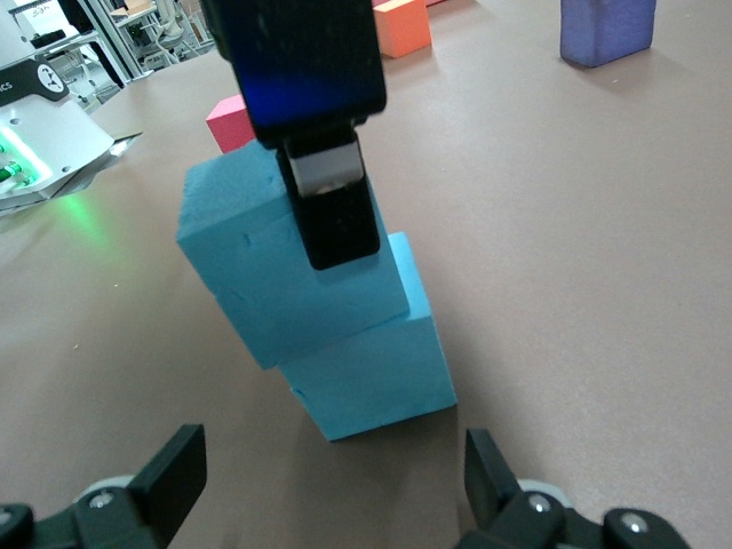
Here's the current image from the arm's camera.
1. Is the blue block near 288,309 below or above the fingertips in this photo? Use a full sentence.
In the photo, the blue block near 288,309 is above the fingertips.
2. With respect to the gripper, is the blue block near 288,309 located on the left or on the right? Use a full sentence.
To bring the tool in line with the blue block near 288,309, nudge it left.
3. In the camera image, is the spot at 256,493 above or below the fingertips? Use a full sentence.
In the camera image, the spot at 256,493 is below the fingertips.
